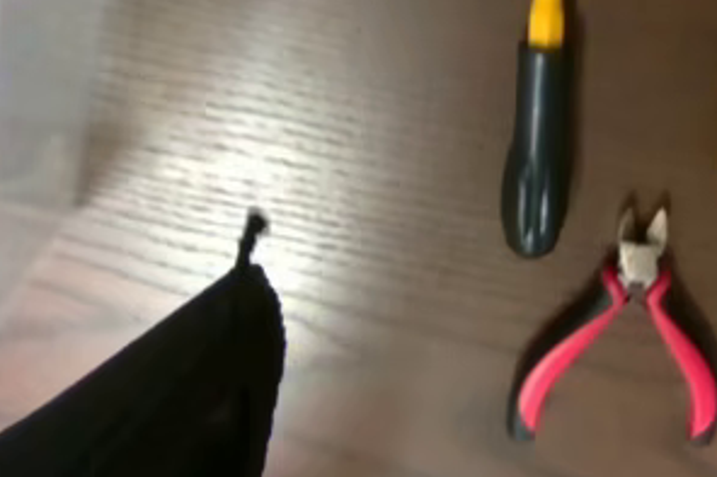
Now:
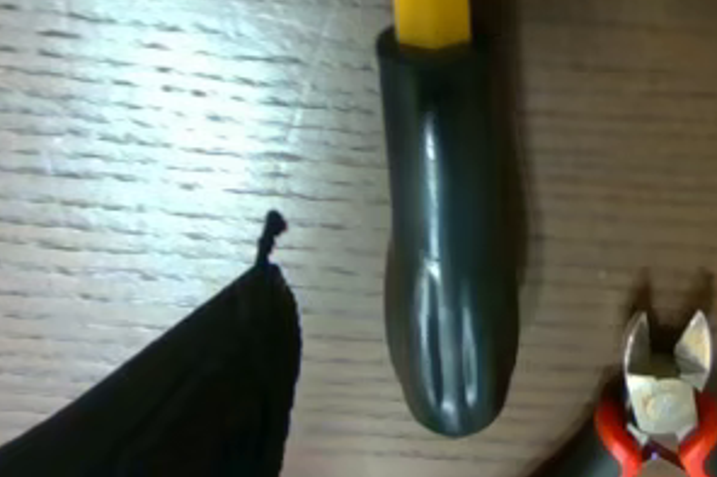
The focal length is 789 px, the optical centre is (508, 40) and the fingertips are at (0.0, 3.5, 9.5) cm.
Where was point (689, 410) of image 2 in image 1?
[653, 267]
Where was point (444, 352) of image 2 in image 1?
[532, 203]
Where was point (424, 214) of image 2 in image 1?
[530, 125]
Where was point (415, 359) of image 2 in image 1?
[516, 206]
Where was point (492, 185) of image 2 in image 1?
[564, 118]
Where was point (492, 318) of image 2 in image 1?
[557, 193]
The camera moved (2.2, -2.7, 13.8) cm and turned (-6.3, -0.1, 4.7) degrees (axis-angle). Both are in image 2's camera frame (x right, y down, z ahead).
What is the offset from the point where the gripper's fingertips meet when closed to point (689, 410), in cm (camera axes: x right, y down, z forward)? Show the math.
Same point in image 1: (653, 267)
Lens distortion: small
Corrected for the turn = (653, 267) rotated by (6.3, 0.1, -4.7) degrees = (665, 163)
Disparity in y = 163 - 410 = -247 px
Pixels from centre = 163 - 40 = 123 px
Depth = (focal length * move down - pixels from centre * move ahead) / disparity = (789 * (-2.7) - 123 * 13.8) / (-247) = (-2130.3 - 1697.4) / (-247) = -3827.7 / (-247) = 15.5 cm
Right of the camera = (x - centre x) * depth / focal length = (689 - 508) * 15.5 / 789 = 3.6 cm
Down from the camera = (y - centre y) * depth / focal length = (410 - 40) * 15.5 / 789 = 7.3 cm
Offset = (right, down, depth) - fingertips = (3.6, 7.3, 15.5) - (0.0, 3.5, 9.5) = (3.6, 3.8, 6.0) cm
If I closed now, would that point be between the fingertips? no
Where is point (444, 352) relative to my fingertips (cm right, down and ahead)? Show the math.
Same point in image 1: (532, 203)
Lens distortion: small
Corrected for the turn = (532, 203) rotated by (6.3, 0.1, -4.7) degrees = (543, 112)
Disparity in y = 112 - 352 = -240 px
Pixels from centre = 112 - 40 = 72 px
Depth = (focal length * move down - pixels from centre * move ahead) / disparity = (789 * (-2.7) - 72 * 13.8) / (-240) = (-2130.3 - 993.6) / (-240) = -3123.9 / (-240) = 13.0 cm
Right of the camera = (x - centre x) * depth / focal length = (444 - 508) * 13.0 / 789 = -1.1 cm
Down from the camera = (y - centre y) * depth / focal length = (352 - 40) * 13.0 / 789 = 5.1 cm
Offset = (right, down, depth) - fingertips = (-1.1, 5.1, 13.0) - (0.0, 3.5, 9.5) = (-1.1, 1.6, 3.5) cm
If I closed now, would that point be between the fingertips? no
